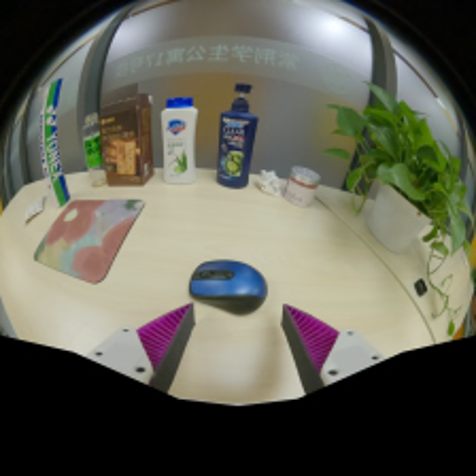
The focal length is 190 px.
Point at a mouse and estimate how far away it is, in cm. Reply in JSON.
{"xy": [232, 285], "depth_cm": 19.9}
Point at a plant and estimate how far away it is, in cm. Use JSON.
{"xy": [377, 137], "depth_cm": 20.1}
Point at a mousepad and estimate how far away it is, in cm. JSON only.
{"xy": [86, 241], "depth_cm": 24.6}
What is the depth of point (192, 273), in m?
0.218
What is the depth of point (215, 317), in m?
0.200
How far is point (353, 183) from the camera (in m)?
0.240
